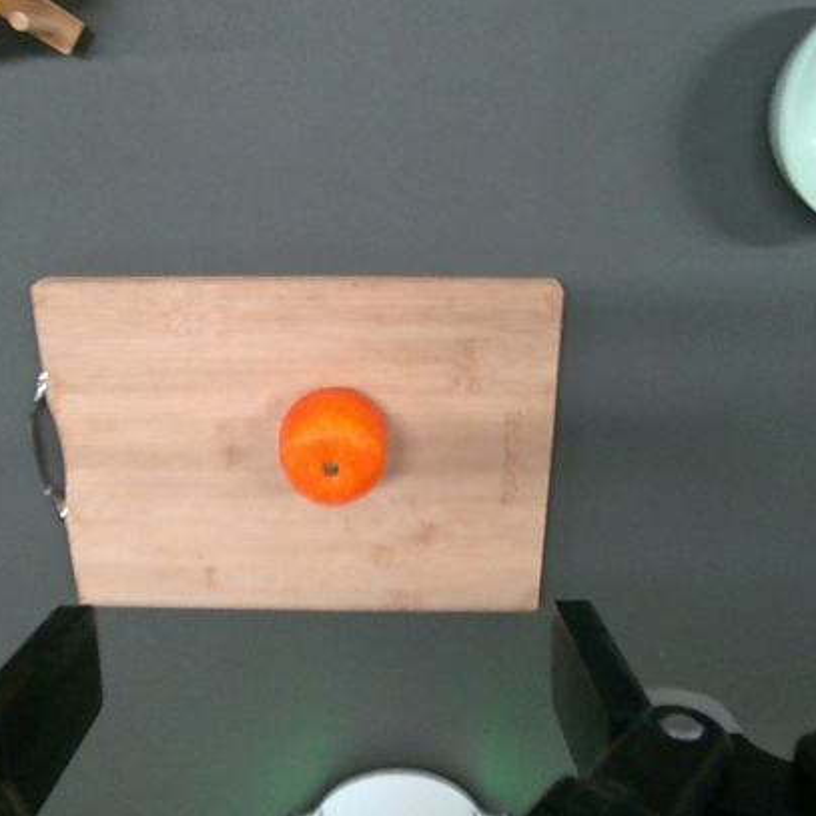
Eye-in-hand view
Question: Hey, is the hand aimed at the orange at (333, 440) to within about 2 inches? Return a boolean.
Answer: true

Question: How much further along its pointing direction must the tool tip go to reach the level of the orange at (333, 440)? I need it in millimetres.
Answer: 290 millimetres

